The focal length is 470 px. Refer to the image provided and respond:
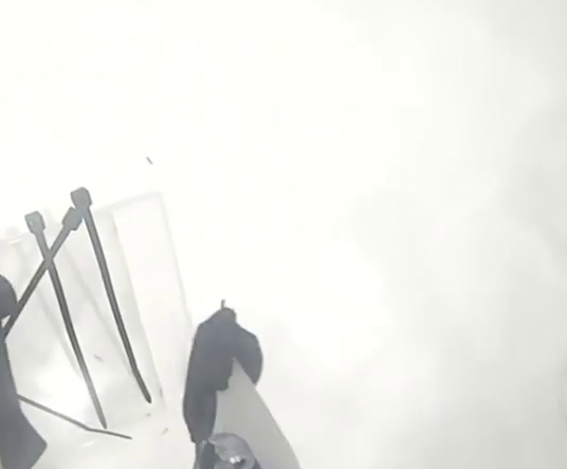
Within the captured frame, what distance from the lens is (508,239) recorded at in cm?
30.2

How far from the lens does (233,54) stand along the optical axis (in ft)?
0.670

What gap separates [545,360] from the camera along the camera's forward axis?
32.8 centimetres

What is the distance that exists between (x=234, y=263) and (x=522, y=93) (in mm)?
171

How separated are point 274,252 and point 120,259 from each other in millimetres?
70

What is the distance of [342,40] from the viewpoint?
0.235 m

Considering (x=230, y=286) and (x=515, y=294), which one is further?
(x=515, y=294)

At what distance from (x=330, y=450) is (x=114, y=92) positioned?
190 millimetres

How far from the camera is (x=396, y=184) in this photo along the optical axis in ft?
0.839

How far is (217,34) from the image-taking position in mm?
200

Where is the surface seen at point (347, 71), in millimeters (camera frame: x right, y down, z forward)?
(20, -64, 237)

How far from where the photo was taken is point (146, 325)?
181 mm

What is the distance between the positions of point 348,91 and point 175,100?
8.0cm

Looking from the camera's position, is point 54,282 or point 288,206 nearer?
point 54,282

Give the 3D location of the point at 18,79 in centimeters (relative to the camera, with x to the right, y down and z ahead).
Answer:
(-8.8, -5.4, 15.4)

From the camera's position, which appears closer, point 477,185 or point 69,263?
point 69,263

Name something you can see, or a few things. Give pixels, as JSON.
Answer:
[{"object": "clear tray", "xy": [143, 251]}]

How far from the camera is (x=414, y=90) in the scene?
0.259 meters
